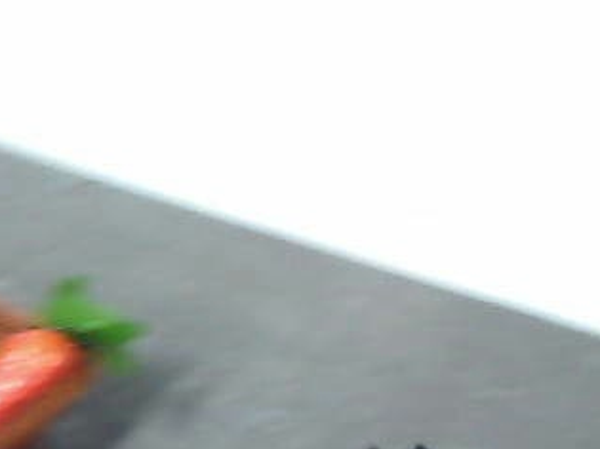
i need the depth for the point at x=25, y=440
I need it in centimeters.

50.4

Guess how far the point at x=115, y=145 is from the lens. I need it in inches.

33.3

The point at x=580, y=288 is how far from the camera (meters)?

0.689

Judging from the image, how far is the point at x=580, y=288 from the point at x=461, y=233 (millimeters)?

108

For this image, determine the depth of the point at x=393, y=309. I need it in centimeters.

71.6

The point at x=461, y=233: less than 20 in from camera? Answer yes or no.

No.

